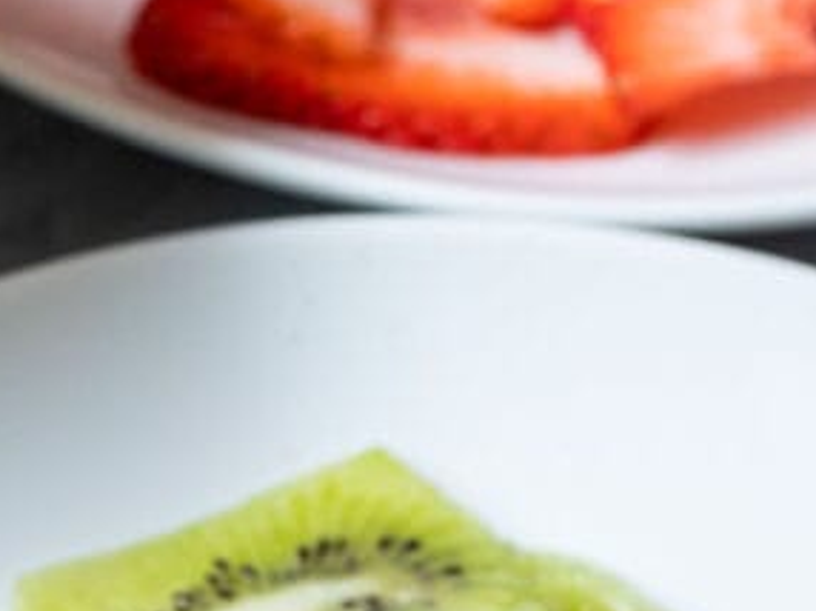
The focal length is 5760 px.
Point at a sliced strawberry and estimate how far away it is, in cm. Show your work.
Location: (389, 81)
Endpoints: (132, 41), (629, 124)
Span in the image = sqrt((629 - 132)^2 + (124 - 41)^2) = 504 px
Physical span: about 4.7 cm
Distance = focal length * physical span / span in the image = 5760 * 4.7 / 504 = 53.7 cm
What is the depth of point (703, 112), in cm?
54.9
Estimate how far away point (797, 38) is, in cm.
54.0
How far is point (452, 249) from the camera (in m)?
0.524
